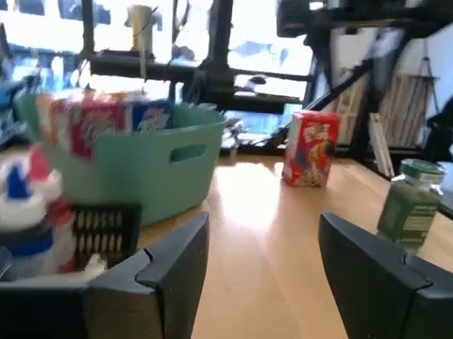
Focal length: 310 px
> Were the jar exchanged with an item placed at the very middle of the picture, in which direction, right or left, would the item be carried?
Right
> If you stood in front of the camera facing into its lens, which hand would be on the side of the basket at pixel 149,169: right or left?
Right
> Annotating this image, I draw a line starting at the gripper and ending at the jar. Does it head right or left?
Right
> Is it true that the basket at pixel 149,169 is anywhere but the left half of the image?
No
